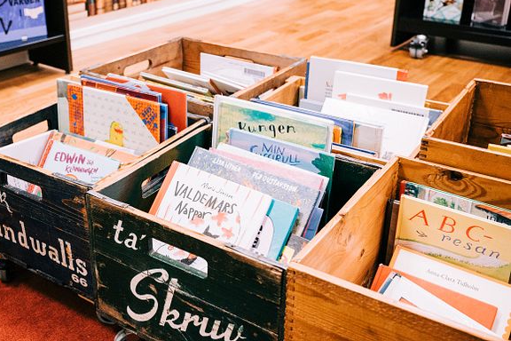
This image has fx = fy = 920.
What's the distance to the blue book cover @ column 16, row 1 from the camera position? It's 3.28m away.
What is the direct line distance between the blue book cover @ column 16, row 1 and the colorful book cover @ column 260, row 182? Straight line: 1.77m.
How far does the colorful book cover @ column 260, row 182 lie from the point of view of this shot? 1.76m, roughly.
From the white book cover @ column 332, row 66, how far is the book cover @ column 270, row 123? Just about 0.35m.
